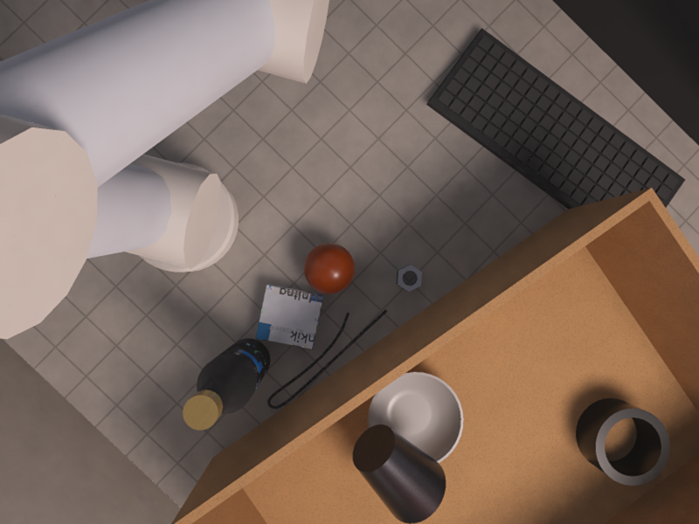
Judging from the image, how far is the cup near (399, 473) from the box near (289, 316)? -> 23.2 cm
How far back from the lens is the spot at pixel (526, 156)? -> 62.9 cm
what is distance of the box near (289, 316) to the camera -> 60.0 cm
Tell me which of the spot at pixel (482, 445) and the bottle near (227, 382) is more distant from the lens. -> the spot at pixel (482, 445)
closer to camera: the spot at pixel (222, 174) or the cup near (399, 473)? -> the cup near (399, 473)
Looking at this photo, what's the depth of the spot at pixel (305, 520)? -> 62.0 cm
